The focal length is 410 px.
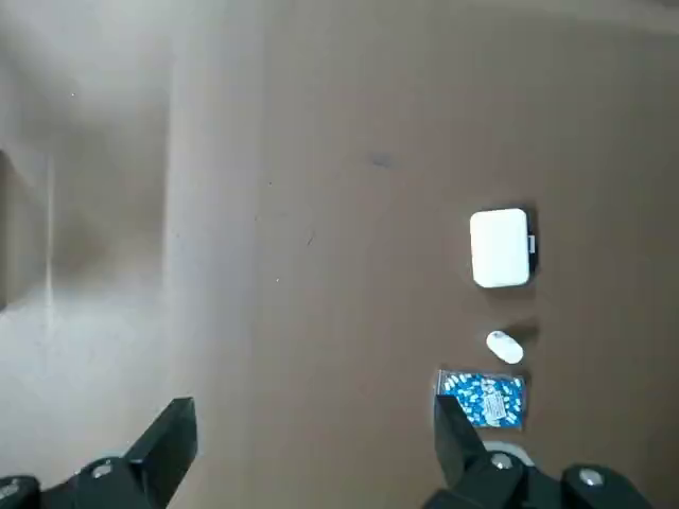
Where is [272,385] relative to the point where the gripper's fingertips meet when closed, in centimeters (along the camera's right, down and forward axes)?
(-9.6, 14.2, 46.7)

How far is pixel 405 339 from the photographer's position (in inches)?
24.44

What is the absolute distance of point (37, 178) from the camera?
581mm

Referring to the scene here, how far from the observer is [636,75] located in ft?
1.930

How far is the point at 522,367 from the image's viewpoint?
630 millimetres

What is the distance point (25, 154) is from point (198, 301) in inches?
12.54

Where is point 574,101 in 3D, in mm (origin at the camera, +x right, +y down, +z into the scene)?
(338, -225, 590)

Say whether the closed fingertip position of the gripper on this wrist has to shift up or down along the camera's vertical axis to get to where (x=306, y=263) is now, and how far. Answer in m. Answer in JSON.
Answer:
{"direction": "up", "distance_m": 0.044}

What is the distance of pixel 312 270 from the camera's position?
23.83 inches

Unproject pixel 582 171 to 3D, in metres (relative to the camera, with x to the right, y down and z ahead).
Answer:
(0.356, -0.125, 0.600)

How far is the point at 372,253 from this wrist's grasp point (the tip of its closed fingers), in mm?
457

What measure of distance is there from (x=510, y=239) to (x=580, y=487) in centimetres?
52.7

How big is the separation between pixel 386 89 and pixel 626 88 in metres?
0.349

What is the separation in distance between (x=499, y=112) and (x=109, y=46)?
1.821ft

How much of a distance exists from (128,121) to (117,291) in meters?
0.245

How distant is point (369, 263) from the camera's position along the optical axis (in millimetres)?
607

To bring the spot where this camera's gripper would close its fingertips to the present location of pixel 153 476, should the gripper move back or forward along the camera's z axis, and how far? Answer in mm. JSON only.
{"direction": "back", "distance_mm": 46}

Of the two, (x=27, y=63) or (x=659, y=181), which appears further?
(x=659, y=181)

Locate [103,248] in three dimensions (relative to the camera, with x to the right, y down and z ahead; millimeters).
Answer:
(-346, -11, 595)

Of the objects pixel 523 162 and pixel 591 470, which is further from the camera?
pixel 523 162

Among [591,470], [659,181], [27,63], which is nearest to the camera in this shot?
[591,470]

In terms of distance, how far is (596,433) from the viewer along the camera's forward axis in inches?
25.40

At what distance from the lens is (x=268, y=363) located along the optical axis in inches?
24.37

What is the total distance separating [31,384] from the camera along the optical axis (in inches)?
24.24

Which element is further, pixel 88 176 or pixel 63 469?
pixel 63 469

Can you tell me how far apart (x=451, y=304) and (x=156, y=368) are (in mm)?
455

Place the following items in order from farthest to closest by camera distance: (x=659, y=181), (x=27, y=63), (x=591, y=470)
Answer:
(x=659, y=181) → (x=27, y=63) → (x=591, y=470)
